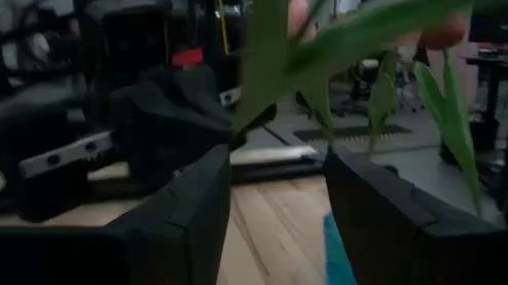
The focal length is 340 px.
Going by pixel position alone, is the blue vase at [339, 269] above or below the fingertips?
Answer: Below.
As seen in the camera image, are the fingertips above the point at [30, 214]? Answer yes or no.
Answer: Yes.
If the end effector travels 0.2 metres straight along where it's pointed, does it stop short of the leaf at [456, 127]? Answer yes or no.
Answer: No.
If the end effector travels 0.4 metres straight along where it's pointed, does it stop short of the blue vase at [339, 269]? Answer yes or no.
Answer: No.
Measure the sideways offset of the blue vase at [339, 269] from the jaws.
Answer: Right: 9.4 centimetres.
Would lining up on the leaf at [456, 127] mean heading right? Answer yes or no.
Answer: Yes.
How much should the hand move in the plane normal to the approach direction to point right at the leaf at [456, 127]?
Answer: Right: 14.6 centimetres; down: 5.1 centimetres.
